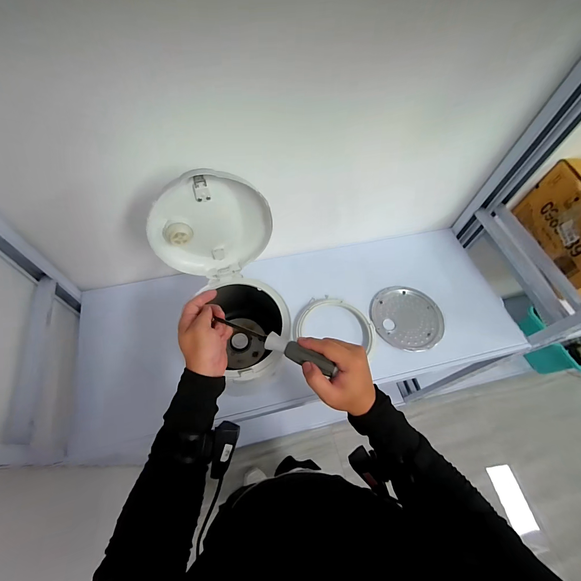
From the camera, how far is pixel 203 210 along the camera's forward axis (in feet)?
1.594

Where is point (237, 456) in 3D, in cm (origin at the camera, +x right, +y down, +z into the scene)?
(-26.7, 83.7, 142.5)

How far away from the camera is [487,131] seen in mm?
728

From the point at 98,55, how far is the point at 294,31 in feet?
1.388

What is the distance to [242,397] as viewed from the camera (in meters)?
0.642

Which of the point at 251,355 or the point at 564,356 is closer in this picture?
the point at 251,355

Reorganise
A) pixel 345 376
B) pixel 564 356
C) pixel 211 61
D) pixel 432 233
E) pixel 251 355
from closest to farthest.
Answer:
pixel 345 376, pixel 251 355, pixel 211 61, pixel 432 233, pixel 564 356

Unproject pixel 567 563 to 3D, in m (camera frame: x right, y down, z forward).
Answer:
(1.297, 1.287, 1.370)

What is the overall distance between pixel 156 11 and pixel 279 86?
0.955 feet

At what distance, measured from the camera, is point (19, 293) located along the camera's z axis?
595mm

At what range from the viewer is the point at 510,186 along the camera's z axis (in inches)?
32.25

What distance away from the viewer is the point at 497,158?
0.770 metres

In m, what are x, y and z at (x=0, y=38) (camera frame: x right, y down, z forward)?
(-0.469, -0.406, 0.471)

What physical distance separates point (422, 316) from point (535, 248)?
0.351m

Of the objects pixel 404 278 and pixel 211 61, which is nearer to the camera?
pixel 211 61

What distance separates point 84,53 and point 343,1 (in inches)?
21.31

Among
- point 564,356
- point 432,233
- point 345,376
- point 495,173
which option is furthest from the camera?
point 564,356

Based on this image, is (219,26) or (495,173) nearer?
(219,26)

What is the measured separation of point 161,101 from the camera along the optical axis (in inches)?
27.09

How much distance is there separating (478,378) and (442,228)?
0.930 m

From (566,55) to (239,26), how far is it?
0.663 m

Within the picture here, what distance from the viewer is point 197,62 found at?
691mm

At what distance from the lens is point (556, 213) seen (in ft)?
2.790
